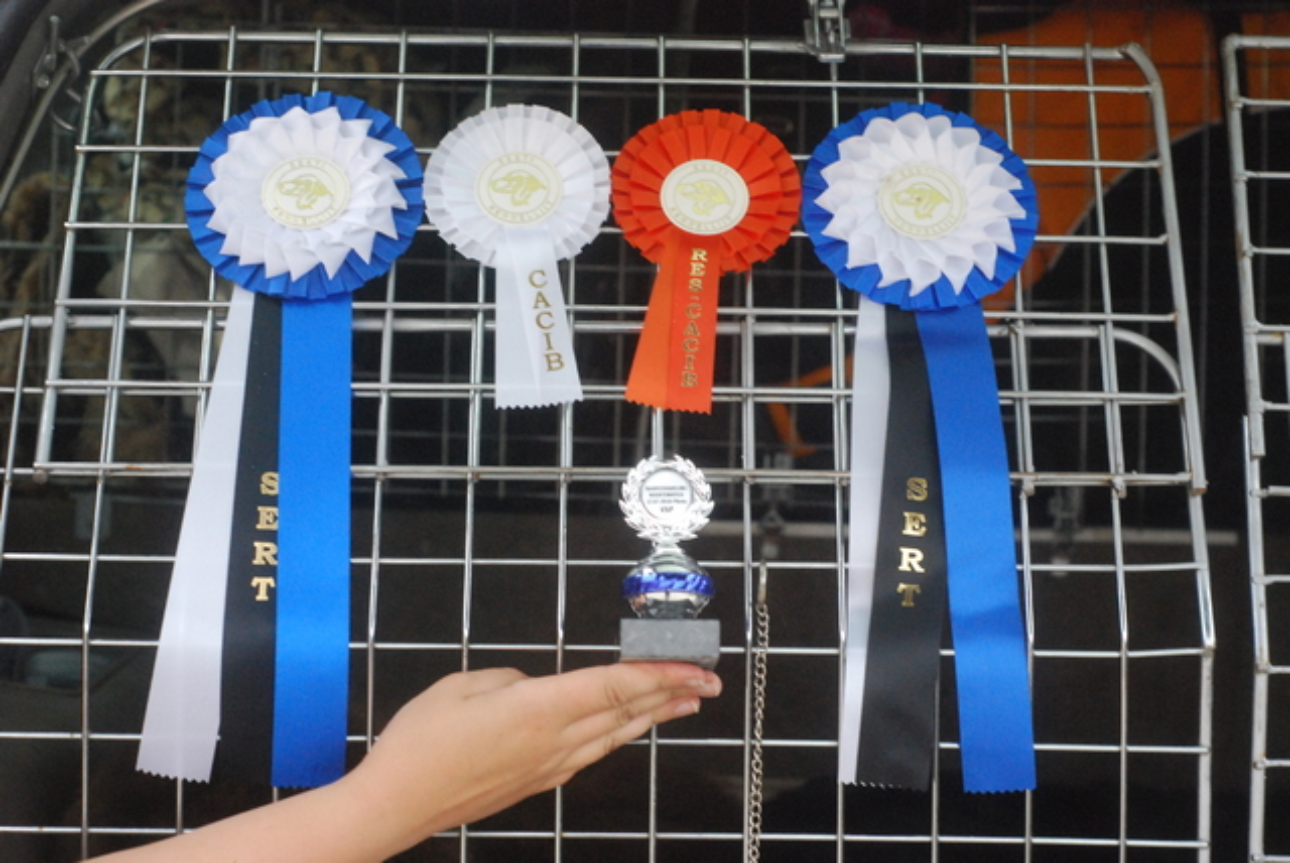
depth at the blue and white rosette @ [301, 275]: 738mm
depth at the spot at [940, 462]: 725mm
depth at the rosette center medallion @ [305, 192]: 745mm
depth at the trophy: 662mm
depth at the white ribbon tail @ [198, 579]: 716mm
